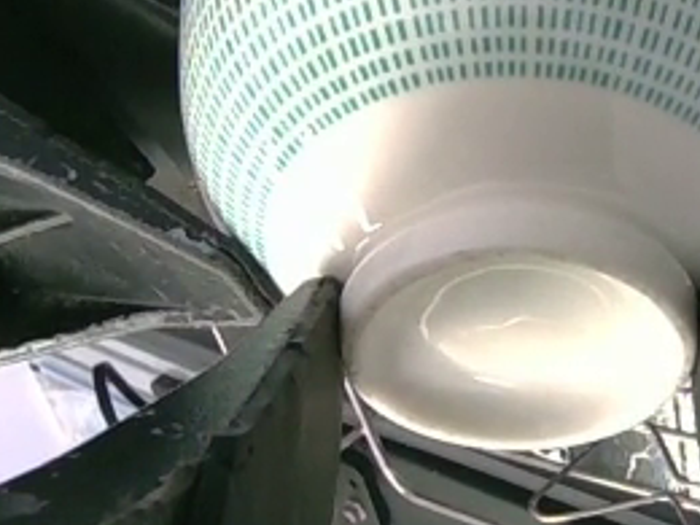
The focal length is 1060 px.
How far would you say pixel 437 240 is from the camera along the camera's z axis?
0.127m

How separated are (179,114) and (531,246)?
0.347 feet

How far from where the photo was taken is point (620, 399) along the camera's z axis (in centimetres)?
14.6

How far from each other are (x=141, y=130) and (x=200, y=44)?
0.071 metres

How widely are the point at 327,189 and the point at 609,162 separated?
0.123 feet

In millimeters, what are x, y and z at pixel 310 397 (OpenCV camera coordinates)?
(-4, 14, 116)

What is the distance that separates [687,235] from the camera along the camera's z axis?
13.3 centimetres

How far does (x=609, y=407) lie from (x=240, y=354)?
60mm

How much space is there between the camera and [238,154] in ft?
0.502

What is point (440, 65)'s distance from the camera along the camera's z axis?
0.427 ft

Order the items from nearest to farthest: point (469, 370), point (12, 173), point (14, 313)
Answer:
point (469, 370), point (12, 173), point (14, 313)

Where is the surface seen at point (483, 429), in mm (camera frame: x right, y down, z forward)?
(19, 24, 154)

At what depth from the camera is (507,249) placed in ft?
0.411

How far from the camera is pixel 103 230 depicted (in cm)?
17.1

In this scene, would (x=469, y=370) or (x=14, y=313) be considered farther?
(x=14, y=313)

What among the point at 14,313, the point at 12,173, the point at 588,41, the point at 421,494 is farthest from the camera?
the point at 421,494

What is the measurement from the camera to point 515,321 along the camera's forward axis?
0.461 ft

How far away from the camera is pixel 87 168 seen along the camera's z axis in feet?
0.556

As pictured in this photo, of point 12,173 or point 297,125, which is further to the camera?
point 12,173

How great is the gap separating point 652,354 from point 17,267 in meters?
0.118

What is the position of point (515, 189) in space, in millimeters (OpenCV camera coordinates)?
(20, -9, 127)

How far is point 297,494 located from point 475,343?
0.137 ft

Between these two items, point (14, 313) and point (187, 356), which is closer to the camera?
point (14, 313)
